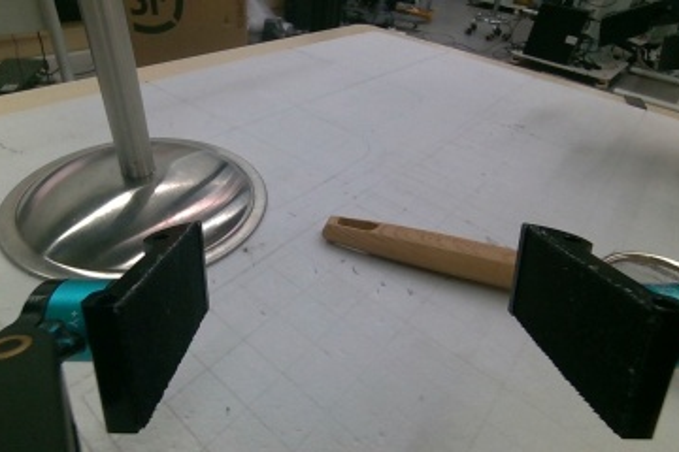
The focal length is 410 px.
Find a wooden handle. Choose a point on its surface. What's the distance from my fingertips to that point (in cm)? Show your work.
Where the fingertips would meet: at (356, 249), depth: about 11.2 cm
Wooden handle: at (466, 258), depth: about 20.7 cm
Ahead = object depth - fingertip depth = 20.7 - 11.2 = 9.5 cm
Right of the fingertips: about 6.5 cm
Down from the fingertips: about 1.1 cm
Distance = sqrt(ahead^2 + right^2 + down^2) = sqrt(9.5^2 + 6.5^2 + 1.1^2) = 11.6 cm
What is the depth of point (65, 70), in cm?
171.3
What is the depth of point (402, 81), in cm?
46.7
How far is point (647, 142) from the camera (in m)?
0.401
